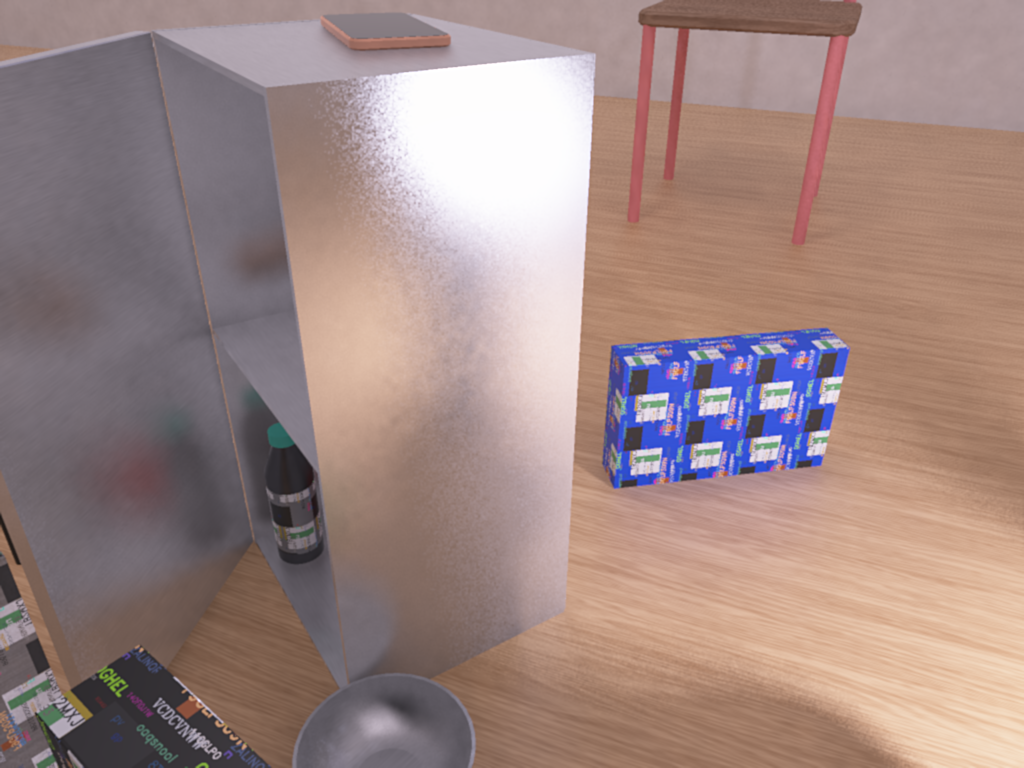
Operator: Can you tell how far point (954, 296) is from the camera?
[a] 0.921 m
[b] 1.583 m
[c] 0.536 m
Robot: [b]
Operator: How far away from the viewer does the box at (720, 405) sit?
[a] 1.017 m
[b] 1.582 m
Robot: [a]
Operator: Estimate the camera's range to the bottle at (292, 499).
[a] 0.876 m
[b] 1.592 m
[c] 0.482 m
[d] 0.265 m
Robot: [a]
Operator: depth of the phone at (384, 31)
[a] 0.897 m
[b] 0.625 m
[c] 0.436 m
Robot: [b]
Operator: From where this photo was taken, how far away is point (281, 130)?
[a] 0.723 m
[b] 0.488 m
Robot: [b]
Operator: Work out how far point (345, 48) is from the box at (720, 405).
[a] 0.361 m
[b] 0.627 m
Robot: [b]
